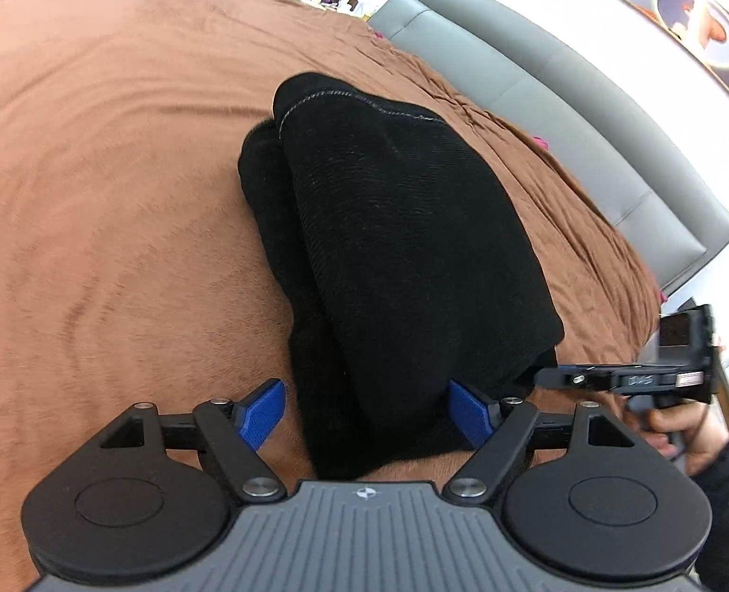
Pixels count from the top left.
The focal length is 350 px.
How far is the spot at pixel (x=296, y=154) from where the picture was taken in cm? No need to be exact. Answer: 22
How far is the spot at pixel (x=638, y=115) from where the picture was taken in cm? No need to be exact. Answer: 88
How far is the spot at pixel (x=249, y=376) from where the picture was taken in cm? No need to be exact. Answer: 22
